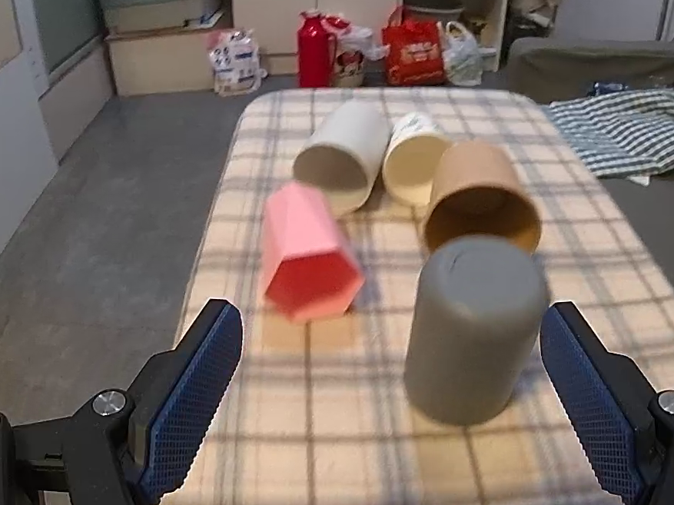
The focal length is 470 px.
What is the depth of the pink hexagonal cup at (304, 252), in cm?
31.5
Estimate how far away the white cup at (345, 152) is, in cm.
40.7
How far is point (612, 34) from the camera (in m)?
1.667
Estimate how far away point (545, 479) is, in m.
0.224
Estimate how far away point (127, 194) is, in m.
1.257
